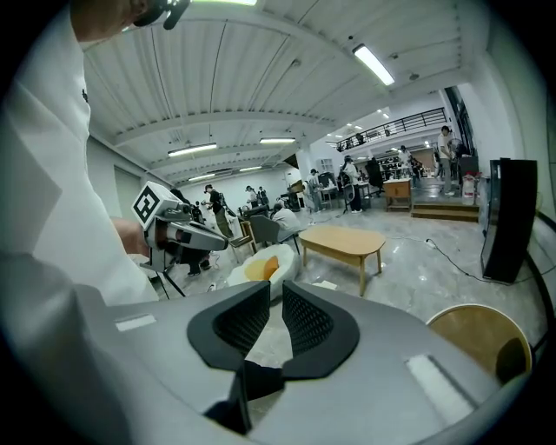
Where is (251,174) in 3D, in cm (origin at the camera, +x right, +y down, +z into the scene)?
(-113.5, -175.8, 513.6)

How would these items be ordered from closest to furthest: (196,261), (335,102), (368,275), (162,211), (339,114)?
(162,211) → (196,261) → (368,275) → (335,102) → (339,114)

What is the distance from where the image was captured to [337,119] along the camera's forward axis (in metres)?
3.29

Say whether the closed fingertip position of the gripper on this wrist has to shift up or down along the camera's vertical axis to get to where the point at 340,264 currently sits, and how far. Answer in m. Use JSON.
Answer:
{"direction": "down", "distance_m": 0.538}

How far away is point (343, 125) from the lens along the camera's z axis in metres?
3.30

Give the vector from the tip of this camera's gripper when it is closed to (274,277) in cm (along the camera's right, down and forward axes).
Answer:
(-4.2, 48.4, 101.3)

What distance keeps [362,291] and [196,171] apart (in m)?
5.98

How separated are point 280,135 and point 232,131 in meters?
1.60

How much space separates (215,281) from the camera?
1.78 m

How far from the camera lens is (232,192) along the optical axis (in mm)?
5021

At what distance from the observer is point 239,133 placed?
3.16 metres

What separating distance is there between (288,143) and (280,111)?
2156mm

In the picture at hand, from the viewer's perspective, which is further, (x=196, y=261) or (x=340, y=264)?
(x=340, y=264)

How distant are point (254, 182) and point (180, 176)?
3.06 m

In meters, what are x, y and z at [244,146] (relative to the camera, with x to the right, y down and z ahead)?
(-1.182, -2.405, 4.068)

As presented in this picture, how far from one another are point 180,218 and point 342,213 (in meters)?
4.00

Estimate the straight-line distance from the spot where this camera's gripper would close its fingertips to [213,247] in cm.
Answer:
14.9

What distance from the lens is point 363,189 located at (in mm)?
3230

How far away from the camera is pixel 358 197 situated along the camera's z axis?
10.566ft

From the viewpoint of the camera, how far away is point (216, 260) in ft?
8.36

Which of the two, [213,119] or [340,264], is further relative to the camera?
[213,119]

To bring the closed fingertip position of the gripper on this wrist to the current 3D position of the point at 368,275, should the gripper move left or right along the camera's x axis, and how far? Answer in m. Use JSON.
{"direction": "right", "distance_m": 0.961}

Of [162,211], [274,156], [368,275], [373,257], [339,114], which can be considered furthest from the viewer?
[274,156]

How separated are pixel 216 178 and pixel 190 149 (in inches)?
94.48

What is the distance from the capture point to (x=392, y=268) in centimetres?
112.8

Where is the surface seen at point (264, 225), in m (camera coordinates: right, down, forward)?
(-0.193, 0.101, 1.681)

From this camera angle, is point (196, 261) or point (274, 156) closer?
point (196, 261)
